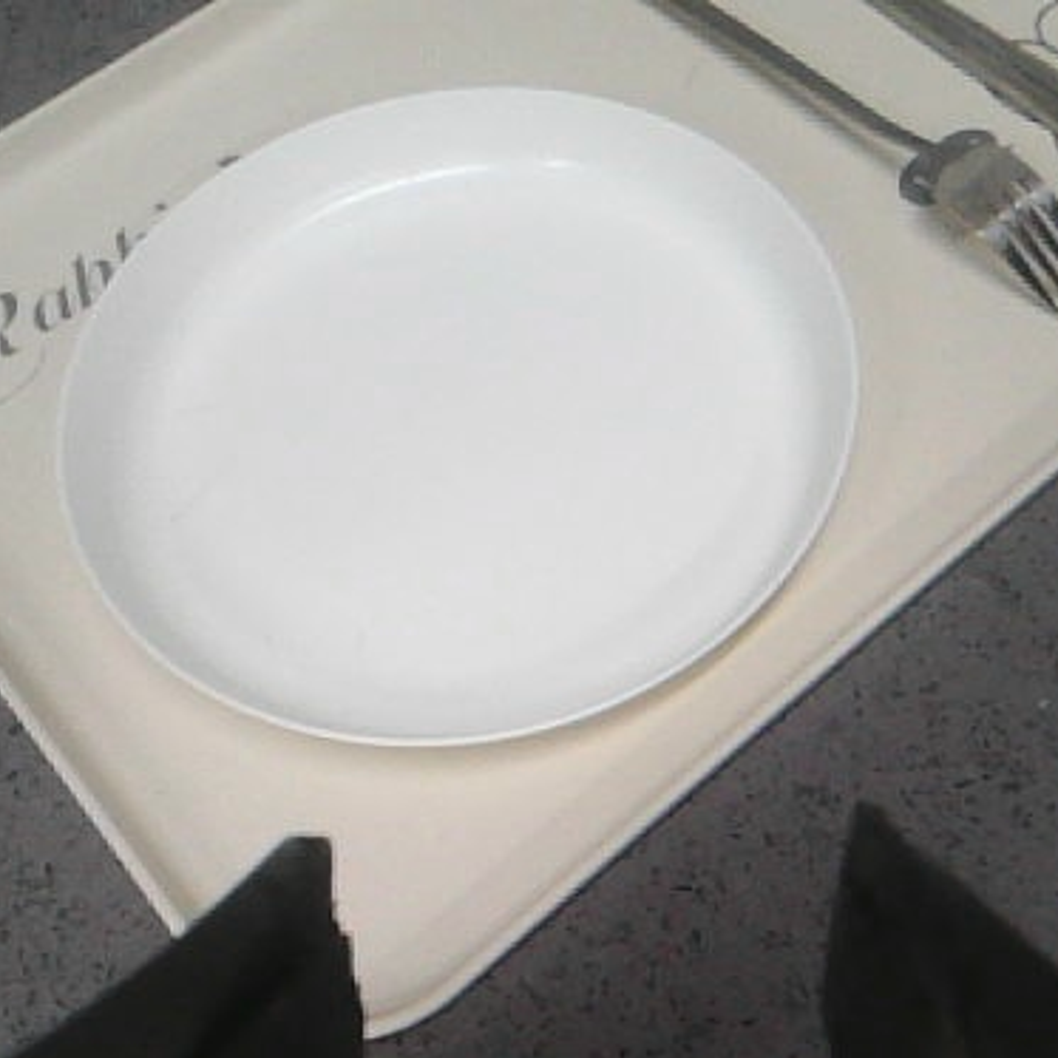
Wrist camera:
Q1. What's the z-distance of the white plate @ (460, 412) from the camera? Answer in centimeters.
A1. About 33.8 centimeters

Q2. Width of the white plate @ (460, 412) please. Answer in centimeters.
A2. About 18.4 centimeters

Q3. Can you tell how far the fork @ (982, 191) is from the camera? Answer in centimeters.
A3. About 34.0 centimeters

